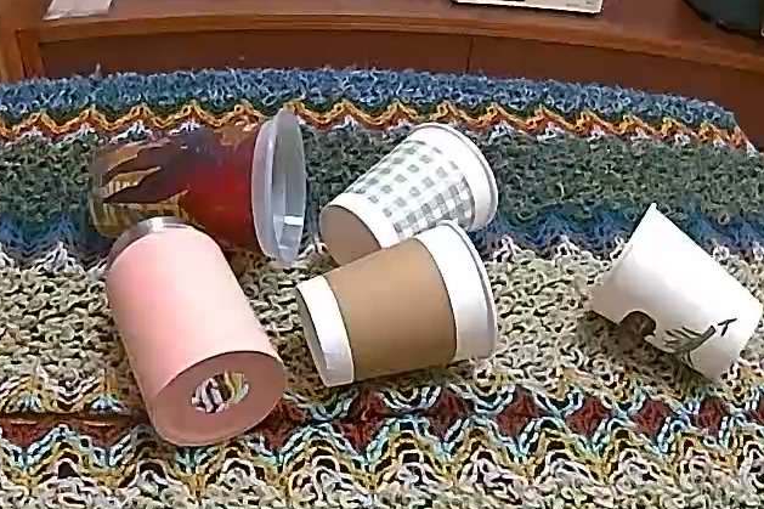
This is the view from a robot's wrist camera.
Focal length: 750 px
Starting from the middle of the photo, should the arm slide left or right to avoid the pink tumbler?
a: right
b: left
a
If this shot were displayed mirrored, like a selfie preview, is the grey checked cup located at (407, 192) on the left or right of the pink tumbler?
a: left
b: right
a
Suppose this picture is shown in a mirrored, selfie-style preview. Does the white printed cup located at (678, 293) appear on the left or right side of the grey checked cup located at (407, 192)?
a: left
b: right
a
